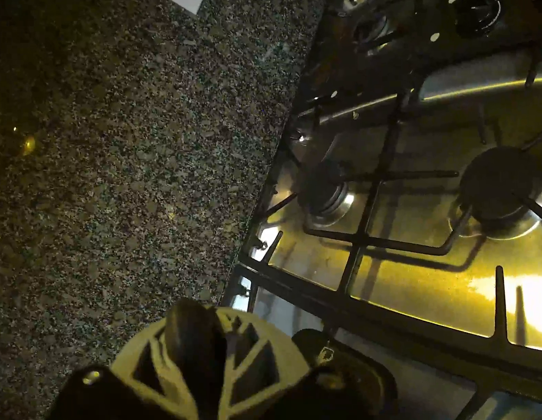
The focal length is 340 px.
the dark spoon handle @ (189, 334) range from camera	9.6 cm
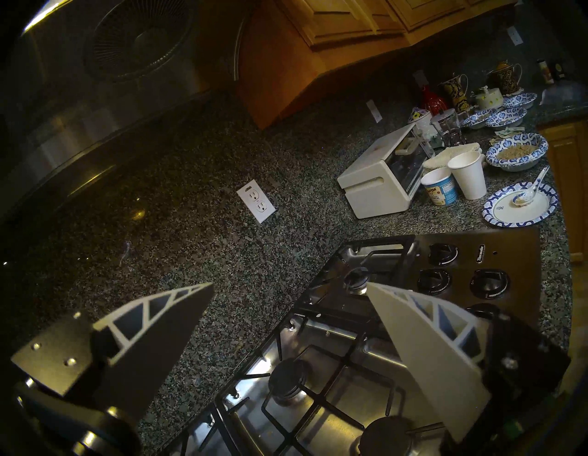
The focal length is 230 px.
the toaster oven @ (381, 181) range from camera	69.2 cm
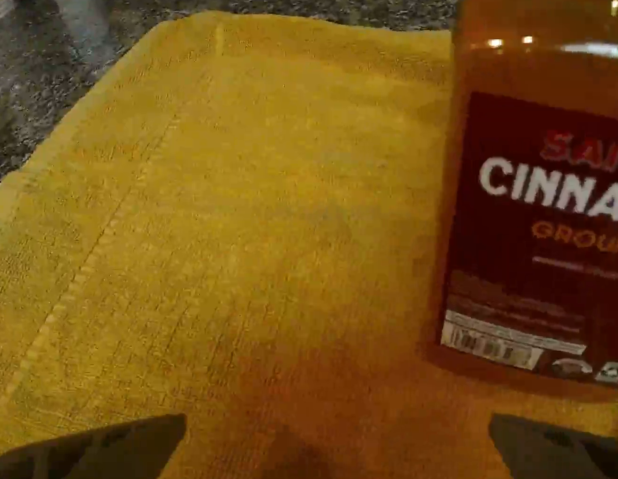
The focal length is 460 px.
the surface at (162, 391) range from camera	17.5 cm
